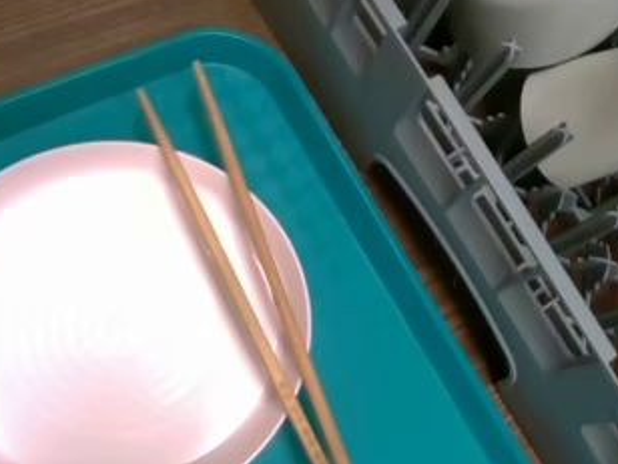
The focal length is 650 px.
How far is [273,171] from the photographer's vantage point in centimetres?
39.1

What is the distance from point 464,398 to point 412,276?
7.8cm

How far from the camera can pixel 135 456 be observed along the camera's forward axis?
0.328 metres

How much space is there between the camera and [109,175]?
360 mm

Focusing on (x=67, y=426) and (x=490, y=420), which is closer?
(x=67, y=426)

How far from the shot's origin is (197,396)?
0.341 m

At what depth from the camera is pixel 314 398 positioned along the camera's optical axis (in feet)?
1.072

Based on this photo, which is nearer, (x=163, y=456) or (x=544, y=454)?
(x=163, y=456)

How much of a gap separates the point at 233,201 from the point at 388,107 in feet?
0.319

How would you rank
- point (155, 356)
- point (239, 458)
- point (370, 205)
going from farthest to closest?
point (370, 205) → point (155, 356) → point (239, 458)

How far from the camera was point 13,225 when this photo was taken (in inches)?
13.64

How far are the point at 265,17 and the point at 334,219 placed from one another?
0.443 ft

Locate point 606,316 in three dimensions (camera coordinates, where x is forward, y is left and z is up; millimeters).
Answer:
(366, -177, -50)

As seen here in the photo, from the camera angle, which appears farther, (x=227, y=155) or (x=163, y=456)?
(x=227, y=155)

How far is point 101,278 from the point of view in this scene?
35.0 centimetres

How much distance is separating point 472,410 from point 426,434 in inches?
1.21

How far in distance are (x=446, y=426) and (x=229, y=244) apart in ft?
0.530

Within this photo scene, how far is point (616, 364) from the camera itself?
1.276 feet

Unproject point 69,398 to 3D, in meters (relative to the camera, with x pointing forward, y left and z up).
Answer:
(0.331, 0.116, -0.082)

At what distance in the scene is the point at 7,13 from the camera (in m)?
0.392

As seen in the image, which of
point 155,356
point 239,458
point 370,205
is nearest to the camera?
point 239,458

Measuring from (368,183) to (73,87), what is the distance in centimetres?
16.9

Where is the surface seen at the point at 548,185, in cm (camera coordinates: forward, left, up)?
(39.0, -14.8, 2.9)
